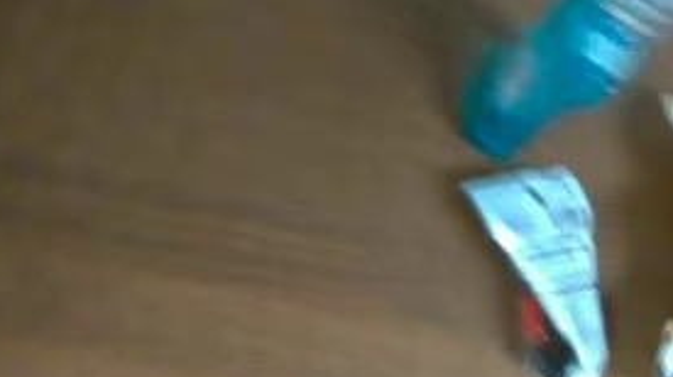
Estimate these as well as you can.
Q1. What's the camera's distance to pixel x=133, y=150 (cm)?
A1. 42.2 centimeters

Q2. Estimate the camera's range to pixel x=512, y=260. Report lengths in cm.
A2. 42.2 centimeters

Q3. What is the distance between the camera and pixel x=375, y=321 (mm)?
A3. 430 millimeters

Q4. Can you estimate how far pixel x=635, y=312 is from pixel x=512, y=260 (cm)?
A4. 9.9 centimeters

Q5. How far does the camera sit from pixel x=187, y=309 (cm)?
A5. 41.1 centimeters

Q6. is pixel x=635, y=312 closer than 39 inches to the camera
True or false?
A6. True

